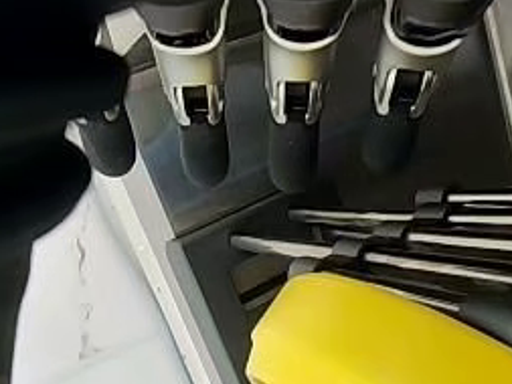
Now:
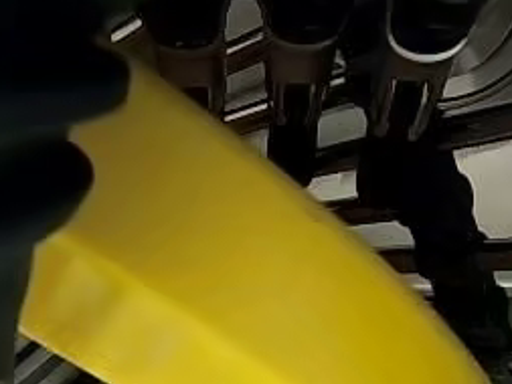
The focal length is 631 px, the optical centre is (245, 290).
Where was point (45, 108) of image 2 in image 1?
on the gripper
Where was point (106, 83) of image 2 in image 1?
on the gripper
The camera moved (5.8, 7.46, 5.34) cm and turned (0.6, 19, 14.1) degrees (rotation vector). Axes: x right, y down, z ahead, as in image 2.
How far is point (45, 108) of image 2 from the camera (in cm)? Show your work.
Match in image 1: it moves with the camera, so can't triangulate
Estimated depth ≈ 5.4 cm
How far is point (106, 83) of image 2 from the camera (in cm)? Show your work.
Match in image 1: it moves with the camera, so can't triangulate
Estimated depth ≈ 5.8 cm
